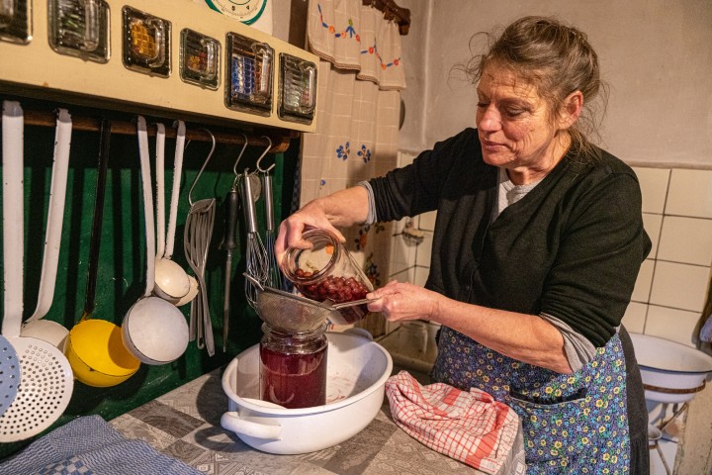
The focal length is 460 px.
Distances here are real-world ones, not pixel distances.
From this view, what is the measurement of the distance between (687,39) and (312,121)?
1.46 meters

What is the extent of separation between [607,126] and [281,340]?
1.57 m

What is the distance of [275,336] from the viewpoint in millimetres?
793

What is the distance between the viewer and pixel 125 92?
622 millimetres

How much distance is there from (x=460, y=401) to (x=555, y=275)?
0.96ft

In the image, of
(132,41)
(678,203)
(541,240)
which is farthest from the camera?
(678,203)

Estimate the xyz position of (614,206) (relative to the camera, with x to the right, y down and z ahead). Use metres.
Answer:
(0.45, -0.05, 0.80)

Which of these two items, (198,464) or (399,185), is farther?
(399,185)

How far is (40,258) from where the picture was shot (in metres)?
0.75

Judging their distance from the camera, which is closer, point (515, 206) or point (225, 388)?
point (225, 388)

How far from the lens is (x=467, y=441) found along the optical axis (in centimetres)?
76

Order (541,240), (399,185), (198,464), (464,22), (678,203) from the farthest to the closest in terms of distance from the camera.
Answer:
(464,22), (678,203), (399,185), (541,240), (198,464)

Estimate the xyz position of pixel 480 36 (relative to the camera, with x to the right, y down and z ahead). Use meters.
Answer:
(0.52, -0.84, 1.93)

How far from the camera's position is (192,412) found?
2.92ft

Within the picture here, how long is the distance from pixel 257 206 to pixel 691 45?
1.59 metres

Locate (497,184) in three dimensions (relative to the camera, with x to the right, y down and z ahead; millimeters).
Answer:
(294, -110, 964)

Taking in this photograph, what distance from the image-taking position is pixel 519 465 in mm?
811

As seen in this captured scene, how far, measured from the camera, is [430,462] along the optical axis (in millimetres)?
756

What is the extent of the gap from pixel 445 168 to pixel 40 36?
0.81 m

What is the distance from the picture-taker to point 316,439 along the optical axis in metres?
0.73

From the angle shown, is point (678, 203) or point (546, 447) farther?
point (678, 203)

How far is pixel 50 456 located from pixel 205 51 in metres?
0.67

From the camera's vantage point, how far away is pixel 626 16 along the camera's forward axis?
1.69 m
